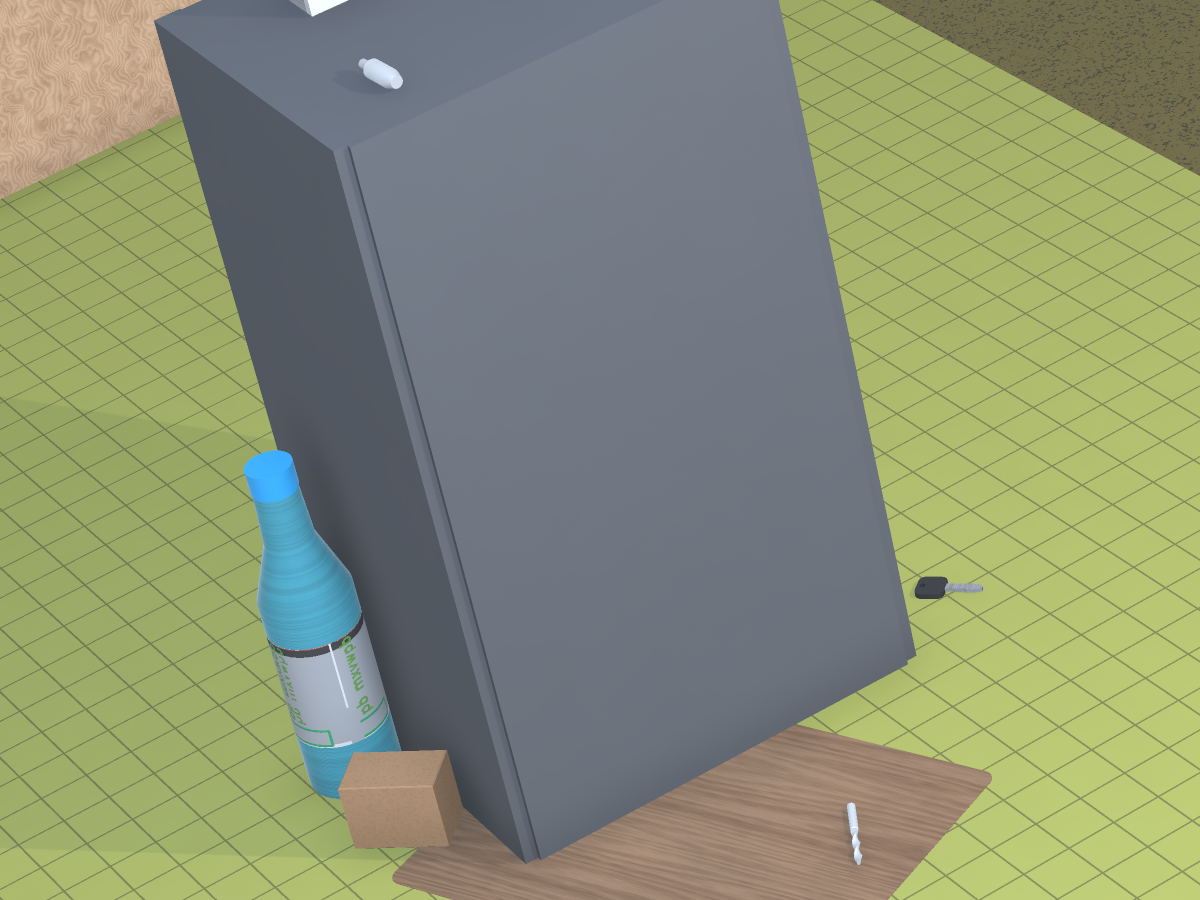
Depth of the key near (940, 587) from the viewer? No need to be exact.
Answer:
10 ft
How far does the box near (400, 799) lie from the point of view of this shot? No need to be exact.
Answer:
10 ft
What's the 3D distance the bottle near (315, 632) to the point at (1031, 349)? No need to be exact.
Answer:
2 ft
What depth does the camera see the point at (297, 322) at? No need to be exact.
Answer:
9 ft
For this image, determine the depth of the point at (156, 470). No need to be exact.
Answer:
11 ft
am i right that the plug near (381, 73) is further from camera than the point at (1031, 349)
Reply YES or NO.
Answer:
NO
What distance separates the bottle near (315, 632) from the camera? No need to be exact.
Answer:
10 ft
How far does the camera sit from the point at (789, 651)? No need to be exact.
Answer:
10 ft
